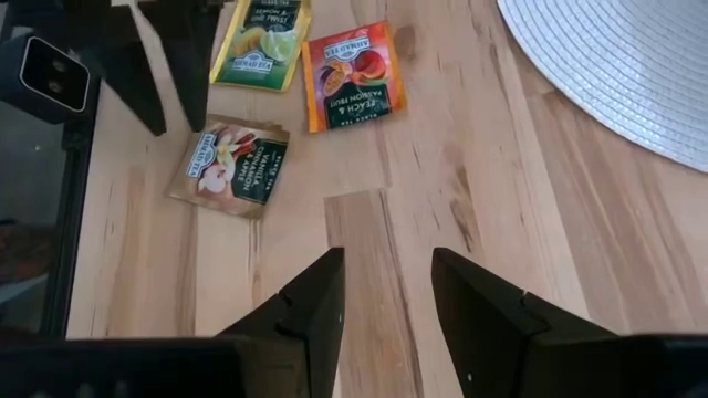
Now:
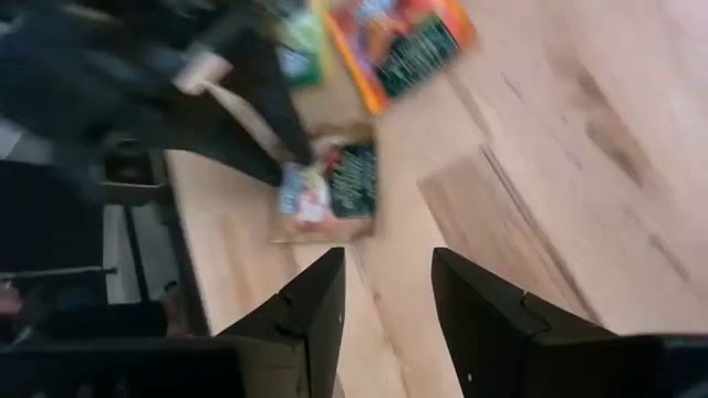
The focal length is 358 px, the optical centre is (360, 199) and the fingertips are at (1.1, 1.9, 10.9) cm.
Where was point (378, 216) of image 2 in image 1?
[270, 206]
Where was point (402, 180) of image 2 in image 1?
[310, 191]
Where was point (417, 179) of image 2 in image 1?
[325, 196]
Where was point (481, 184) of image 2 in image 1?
[371, 217]
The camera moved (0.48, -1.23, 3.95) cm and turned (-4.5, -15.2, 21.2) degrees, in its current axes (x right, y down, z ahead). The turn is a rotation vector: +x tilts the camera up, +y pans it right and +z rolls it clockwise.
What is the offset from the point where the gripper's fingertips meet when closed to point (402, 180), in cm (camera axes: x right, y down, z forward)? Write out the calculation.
Match in image 1: (310, 191)
Lens distortion: small
With the camera's turn undone = (310, 191) rotated by (4.5, 15.2, -21.2) degrees = (399, 164)
Parallax in y = 164 - 180 = -16 px
Pixels from centre = 164 - 199 = -35 px
Depth = (focal length * move down - pixels from centre * move ahead) / parallax = (358 * (-1.23) - (-35) * 3.95) / (-16) = (-440.34 - (-138.25)) / (-16) = -302.09 / (-16) = 18.9 cm
Right of the camera = (x - centre x) * depth / focal length = (402 - 360) * 18.9 / 358 = 2.2 cm
Down from the camera = (y - centre y) * depth / focal length = (180 - 199) * 18.9 / 358 = -1.0 cm
Offset = (right, down, depth) - fingertips = (2.2, -1.0, 18.9) - (1.1, 1.9, 10.9) = (1.1, -2.9, 8.0) cm
Is that point where the fingertips would close? no
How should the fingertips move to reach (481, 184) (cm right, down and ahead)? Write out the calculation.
Match in image 1: (371, 217)
Lens distortion: small
With the camera's turn undone = (371, 217) rotated by (4.5, 15.2, -21.2) degrees = (468, 166)
Parallax in y = 166 - 184 = -18 px
Pixels from centre = 166 - 199 = -33 px
Depth = (focal length * move down - pixels from centre * move ahead) / parallax = (358 * (-1.23) - (-33) * 3.95) / (-18) = (-440.34 - (-130.35)) / (-18) = -309.99 / (-18) = 17.2 cm
Right of the camera = (x - centre x) * depth / focal length = (481 - 360) * 17.2 / 358 = 5.8 cm
Down from the camera = (y - centre y) * depth / focal length = (184 - 199) * 17.2 / 358 = -0.7 cm
Offset = (right, down, depth) - fingertips = (5.8, -0.7, 17.2) - (1.1, 1.9, 10.9) = (4.7, -2.6, 6.3) cm
Is that point where the fingertips would close? no
